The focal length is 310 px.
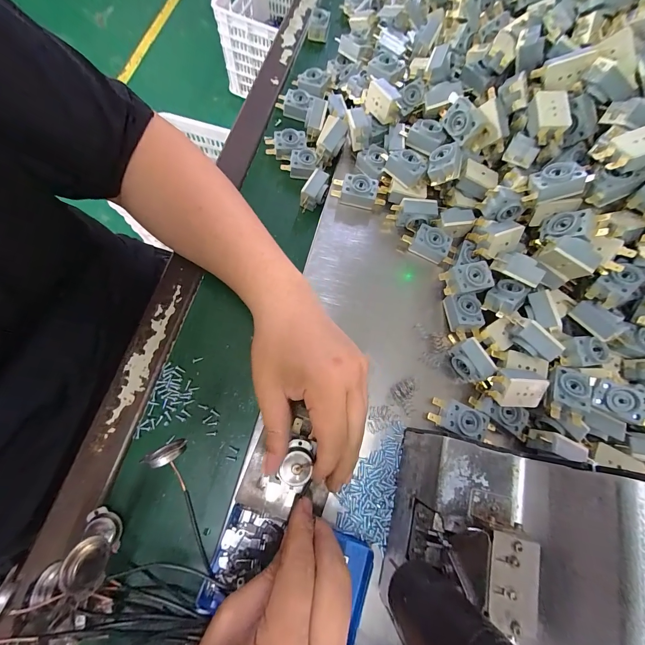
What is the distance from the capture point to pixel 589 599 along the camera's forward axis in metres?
0.144

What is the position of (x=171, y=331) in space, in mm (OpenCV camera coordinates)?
(-148, 9, 301)

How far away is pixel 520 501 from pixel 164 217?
34.0 centimetres

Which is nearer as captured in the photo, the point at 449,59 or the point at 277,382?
the point at 277,382

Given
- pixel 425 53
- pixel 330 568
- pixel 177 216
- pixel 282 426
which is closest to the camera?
pixel 330 568

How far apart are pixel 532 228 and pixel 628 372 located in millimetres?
161

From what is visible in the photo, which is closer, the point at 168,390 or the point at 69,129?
the point at 69,129

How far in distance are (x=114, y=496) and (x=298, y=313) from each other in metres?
0.220

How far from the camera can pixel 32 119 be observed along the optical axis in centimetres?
19.8

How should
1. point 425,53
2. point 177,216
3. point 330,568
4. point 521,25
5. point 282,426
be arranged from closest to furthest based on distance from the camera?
point 330,568, point 282,426, point 177,216, point 521,25, point 425,53

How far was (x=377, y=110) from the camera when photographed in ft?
1.108

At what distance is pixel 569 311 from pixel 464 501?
0.696 feet

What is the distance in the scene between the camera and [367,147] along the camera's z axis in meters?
0.333

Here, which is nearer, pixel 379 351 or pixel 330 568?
pixel 330 568

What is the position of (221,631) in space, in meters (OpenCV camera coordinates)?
(-0.054, 0.167, 0.166)

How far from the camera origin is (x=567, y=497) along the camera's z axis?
0.546ft

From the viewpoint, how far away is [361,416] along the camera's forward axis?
209 mm

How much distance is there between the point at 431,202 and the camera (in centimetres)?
31.5

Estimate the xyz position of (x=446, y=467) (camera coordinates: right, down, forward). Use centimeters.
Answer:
(7.8, 9.1, 19.3)

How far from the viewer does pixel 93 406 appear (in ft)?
0.942

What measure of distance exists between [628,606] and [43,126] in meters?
0.407

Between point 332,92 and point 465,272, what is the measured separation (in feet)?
0.946

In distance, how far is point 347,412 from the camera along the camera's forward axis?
20.2 cm
